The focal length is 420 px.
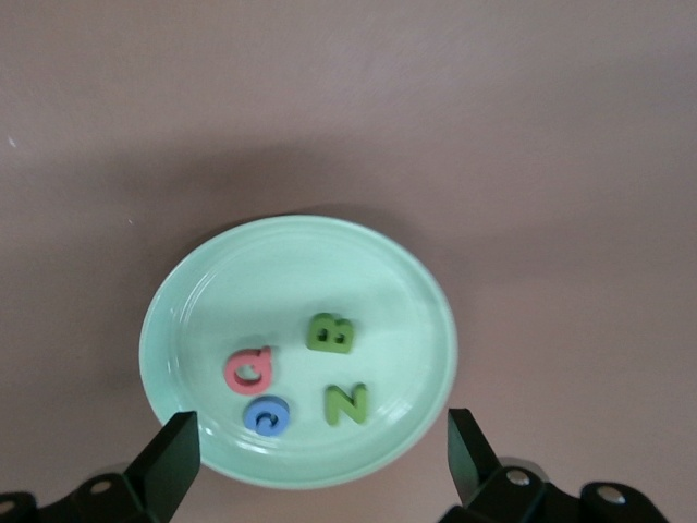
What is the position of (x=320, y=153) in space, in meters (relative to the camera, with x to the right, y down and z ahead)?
(-0.018, -0.065, 0.250)

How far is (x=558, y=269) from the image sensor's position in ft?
0.954

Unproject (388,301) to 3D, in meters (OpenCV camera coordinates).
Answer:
(0.025, 0.025, 0.281)

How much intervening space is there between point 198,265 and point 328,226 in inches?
3.15

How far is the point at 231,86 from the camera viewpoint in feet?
0.764

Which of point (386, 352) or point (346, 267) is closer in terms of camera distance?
point (346, 267)

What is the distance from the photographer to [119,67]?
0.224m

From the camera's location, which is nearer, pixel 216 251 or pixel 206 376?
pixel 216 251

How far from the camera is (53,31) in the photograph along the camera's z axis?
0.216m

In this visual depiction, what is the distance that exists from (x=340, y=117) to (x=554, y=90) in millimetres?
130

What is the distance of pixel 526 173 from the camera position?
26.6cm

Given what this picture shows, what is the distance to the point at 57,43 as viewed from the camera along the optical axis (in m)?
0.218

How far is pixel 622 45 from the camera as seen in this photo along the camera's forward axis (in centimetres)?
24.5

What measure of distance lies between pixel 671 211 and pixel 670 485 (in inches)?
10.13

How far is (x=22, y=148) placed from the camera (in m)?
0.233

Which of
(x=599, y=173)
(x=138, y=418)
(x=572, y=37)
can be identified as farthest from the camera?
(x=138, y=418)

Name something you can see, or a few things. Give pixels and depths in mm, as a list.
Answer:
- small blue letter [267,414]: 299 mm

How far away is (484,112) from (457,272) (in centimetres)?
10.2
